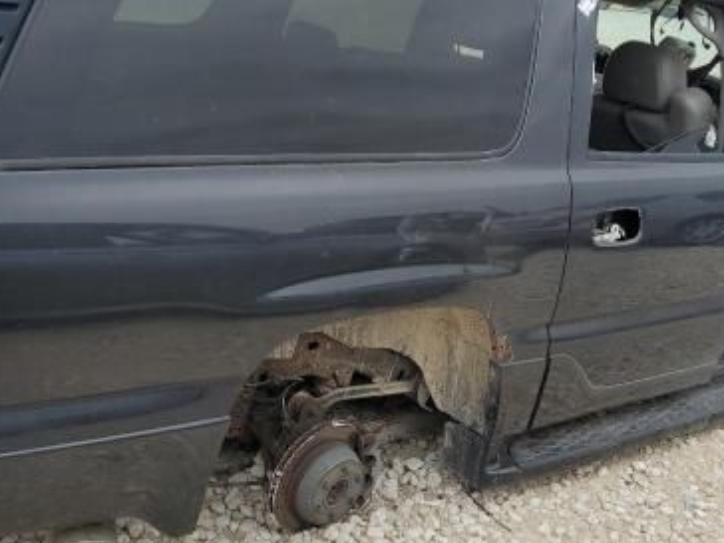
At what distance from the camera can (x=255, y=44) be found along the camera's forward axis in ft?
7.32

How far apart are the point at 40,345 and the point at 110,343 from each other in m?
0.15

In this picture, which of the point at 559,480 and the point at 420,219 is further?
the point at 559,480

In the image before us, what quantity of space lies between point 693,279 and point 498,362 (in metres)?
0.84

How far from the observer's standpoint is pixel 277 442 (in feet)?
9.37

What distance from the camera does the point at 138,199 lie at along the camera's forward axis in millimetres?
2078

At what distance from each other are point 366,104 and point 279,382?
91cm

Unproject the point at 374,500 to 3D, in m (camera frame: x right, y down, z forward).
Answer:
(0.04, 0.75, 3.18)

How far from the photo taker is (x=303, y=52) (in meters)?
2.31

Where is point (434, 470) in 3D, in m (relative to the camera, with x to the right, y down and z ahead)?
(0.25, 0.69, 3.37)

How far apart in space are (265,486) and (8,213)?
1.46 meters

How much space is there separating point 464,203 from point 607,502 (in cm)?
141

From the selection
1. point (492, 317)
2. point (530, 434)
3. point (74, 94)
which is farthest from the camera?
point (530, 434)

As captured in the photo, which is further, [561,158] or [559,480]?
[559,480]

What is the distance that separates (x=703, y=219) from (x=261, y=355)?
1668 mm

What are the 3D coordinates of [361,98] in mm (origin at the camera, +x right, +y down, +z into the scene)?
(-3, -442, 2426)

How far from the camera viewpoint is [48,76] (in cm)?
196

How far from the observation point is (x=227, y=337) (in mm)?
2285

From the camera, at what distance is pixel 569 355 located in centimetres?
307

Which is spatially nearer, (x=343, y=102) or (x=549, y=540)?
(x=343, y=102)

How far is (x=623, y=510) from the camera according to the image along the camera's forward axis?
337 cm

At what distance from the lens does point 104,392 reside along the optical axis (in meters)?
2.17

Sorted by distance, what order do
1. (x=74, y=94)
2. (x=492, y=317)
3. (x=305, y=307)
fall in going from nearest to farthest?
(x=74, y=94) < (x=305, y=307) < (x=492, y=317)
